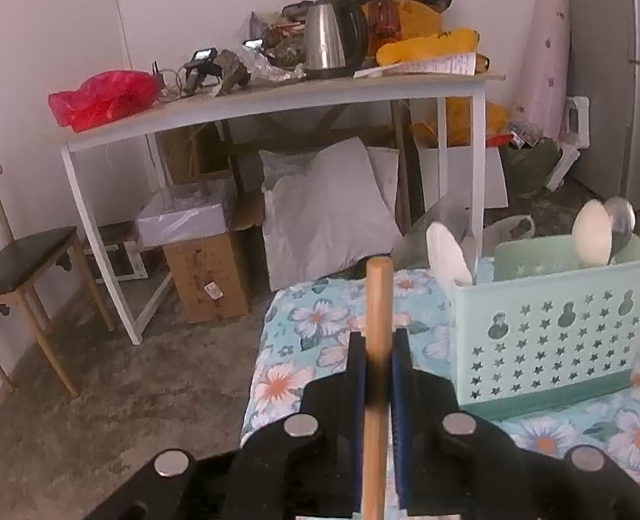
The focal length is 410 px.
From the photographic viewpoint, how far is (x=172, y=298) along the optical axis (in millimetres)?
1497

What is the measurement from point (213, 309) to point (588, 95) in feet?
6.46

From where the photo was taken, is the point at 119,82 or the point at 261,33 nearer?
the point at 119,82

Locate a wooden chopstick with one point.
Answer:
[376,466]

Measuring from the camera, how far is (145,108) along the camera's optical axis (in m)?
1.03

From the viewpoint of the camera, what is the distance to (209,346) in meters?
1.23

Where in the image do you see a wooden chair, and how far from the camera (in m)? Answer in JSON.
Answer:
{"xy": [15, 265], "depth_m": 1.001}

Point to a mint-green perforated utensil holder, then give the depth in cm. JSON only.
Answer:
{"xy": [559, 332], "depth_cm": 27.8}

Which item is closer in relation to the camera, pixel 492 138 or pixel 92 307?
pixel 92 307

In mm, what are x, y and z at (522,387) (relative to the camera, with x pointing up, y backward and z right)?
(-109, -305, 167)

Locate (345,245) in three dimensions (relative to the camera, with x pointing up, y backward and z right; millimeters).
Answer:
(51, -1505, 91)

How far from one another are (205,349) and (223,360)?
9.2 cm

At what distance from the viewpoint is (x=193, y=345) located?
1242 mm

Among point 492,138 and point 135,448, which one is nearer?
point 135,448

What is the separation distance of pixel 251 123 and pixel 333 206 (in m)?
0.73

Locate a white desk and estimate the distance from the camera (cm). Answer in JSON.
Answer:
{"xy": [272, 98], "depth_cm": 84.7}

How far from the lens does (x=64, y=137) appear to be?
908 millimetres

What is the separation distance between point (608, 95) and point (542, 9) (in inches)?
23.36

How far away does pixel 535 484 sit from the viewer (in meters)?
0.06

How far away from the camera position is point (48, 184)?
145.8 centimetres

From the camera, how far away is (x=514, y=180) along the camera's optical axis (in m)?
1.74

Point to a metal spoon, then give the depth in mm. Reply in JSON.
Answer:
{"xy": [620, 216], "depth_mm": 286}
